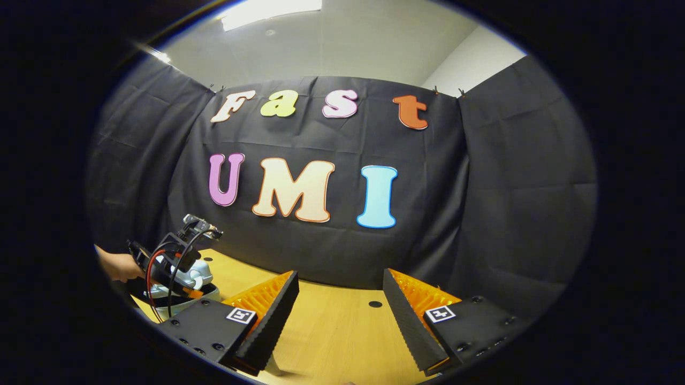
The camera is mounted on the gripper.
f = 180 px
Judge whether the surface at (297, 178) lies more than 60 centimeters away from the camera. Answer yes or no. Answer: Yes
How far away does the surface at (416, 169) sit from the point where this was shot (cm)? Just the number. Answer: 76.6
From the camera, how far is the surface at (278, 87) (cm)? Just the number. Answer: 88.0
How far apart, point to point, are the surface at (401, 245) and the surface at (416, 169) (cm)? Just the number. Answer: 41.5
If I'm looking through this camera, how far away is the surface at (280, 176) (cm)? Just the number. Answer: 78.7
